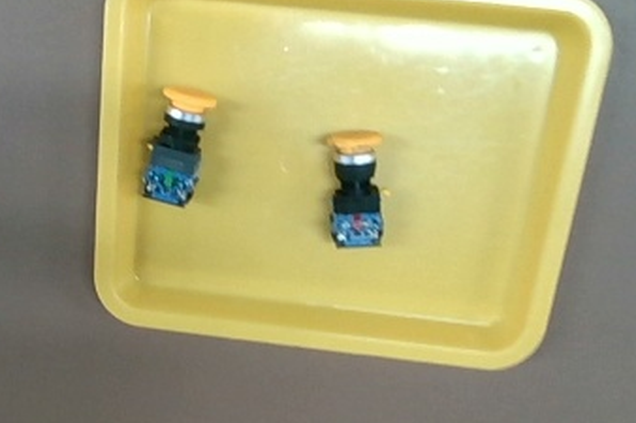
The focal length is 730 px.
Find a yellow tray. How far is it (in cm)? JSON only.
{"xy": [518, 188], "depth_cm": 52.4}
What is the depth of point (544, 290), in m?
0.526
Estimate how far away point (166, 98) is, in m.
0.536
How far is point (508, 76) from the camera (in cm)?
50.2
